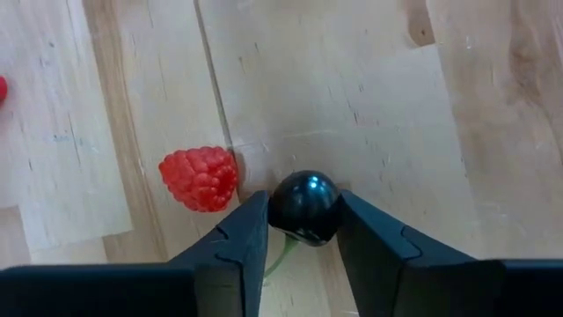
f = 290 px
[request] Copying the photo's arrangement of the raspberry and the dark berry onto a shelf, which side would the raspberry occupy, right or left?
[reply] Left.
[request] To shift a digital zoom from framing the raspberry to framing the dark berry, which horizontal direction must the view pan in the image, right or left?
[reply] Right.
